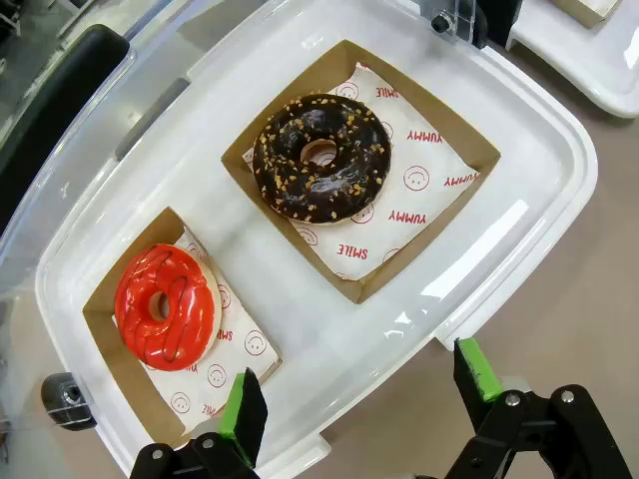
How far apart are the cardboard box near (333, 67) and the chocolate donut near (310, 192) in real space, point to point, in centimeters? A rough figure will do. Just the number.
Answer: 10
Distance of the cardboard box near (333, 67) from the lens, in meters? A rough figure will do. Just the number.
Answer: 0.24
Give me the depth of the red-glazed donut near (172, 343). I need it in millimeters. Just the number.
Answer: 234
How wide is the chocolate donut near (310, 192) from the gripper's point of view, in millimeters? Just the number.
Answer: 89
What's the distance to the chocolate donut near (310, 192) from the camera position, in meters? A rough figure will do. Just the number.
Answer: 0.22
